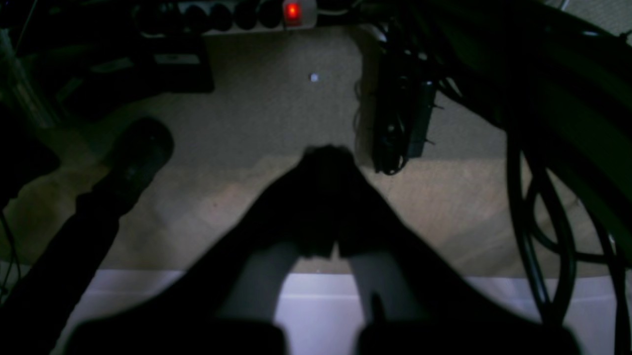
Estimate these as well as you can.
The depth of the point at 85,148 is 78.1 centimeters.
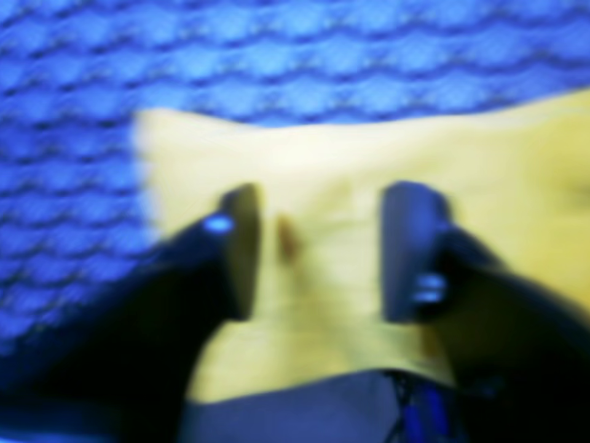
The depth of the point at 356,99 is 17.1 centimeters.
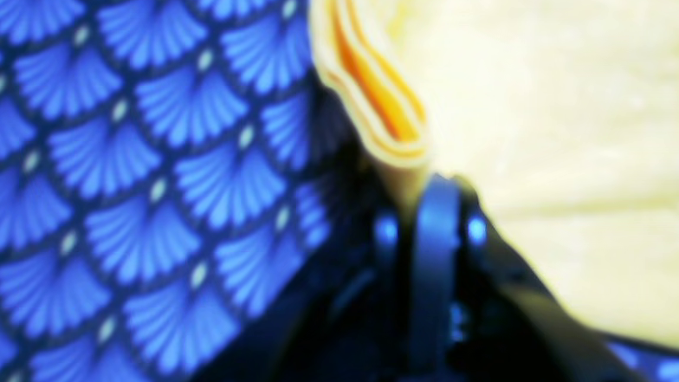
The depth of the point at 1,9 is 17.3 centimeters.
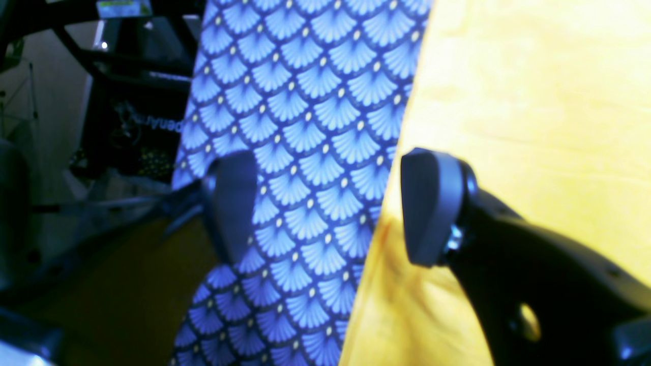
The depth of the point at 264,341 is 20.2 centimeters.
